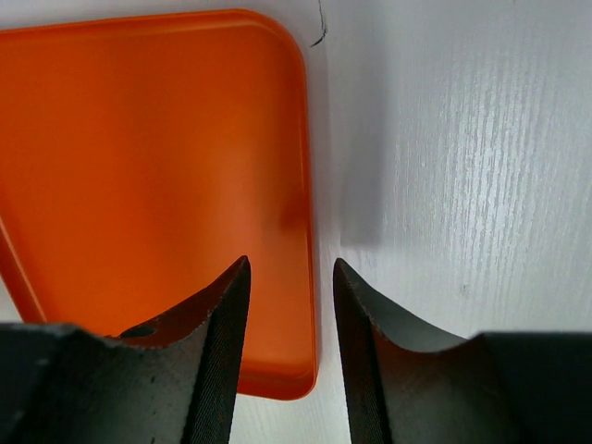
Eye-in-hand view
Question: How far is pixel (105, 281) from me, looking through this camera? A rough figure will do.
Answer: around 205 millimetres

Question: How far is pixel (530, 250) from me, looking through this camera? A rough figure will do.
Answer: around 143 millimetres

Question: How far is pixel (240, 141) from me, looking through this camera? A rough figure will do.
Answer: around 150 millimetres

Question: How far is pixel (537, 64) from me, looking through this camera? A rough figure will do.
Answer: around 117 millimetres

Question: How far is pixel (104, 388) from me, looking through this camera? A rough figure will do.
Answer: around 42 millimetres

